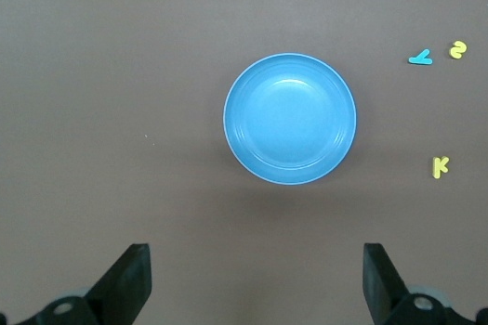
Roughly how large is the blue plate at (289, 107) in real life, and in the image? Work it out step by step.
Real size ≈ 19.8 cm
Edges: (290, 53), (290, 184)
Apparent size = 184 - 53 = 131 px
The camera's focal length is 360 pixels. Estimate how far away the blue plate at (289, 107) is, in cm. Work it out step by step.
Depth = focal length * real size / apparent size = 360 * 19.8 / 131 = 54.4 cm
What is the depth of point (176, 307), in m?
0.605
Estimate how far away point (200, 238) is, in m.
0.589
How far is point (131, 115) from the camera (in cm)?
57.0
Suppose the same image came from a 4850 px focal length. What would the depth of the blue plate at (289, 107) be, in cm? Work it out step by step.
Depth = focal length * real size / apparent size = 4850 * 19.8 / 131 = 733.1 cm
